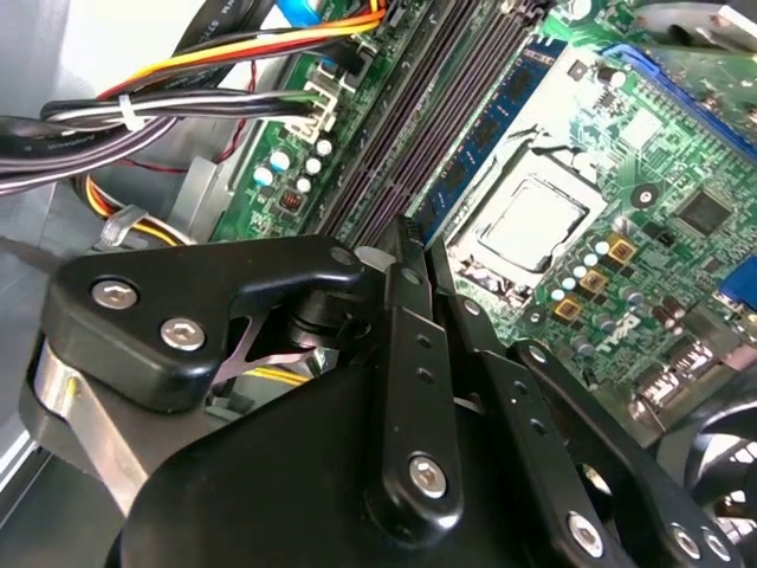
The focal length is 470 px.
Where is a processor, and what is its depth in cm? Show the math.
Location: (532, 219)
Endpoints: (505, 259), (560, 191)
Size in the image = sqrt((560 - 505)^2 + (259 - 191)^2) = 87 px
Actual size ≈ 3.7 cm
Depth = focal length * actual size / size in the image = 470 * 3.7 / 87 = 20.0 cm
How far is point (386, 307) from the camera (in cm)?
11.1
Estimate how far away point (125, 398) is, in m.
0.071
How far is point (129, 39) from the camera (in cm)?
18.5
